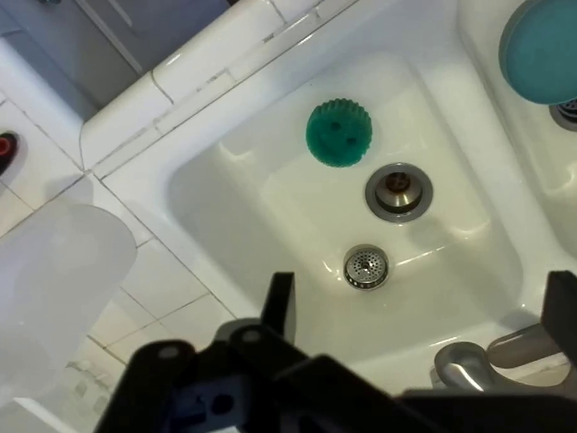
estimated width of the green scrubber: 100 mm
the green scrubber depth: 690 mm
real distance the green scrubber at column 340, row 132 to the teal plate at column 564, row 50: 316 mm
